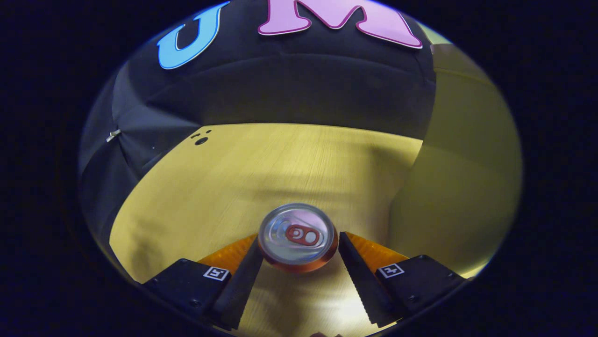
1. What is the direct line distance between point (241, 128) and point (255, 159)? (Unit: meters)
about 0.216 meters
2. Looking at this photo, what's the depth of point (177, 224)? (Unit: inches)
about 7.9 inches
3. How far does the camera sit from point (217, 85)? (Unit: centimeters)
about 32.4 centimeters
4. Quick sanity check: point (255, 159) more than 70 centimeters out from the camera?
nope
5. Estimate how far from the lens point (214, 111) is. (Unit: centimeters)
about 43.8 centimeters
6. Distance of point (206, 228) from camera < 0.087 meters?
nope
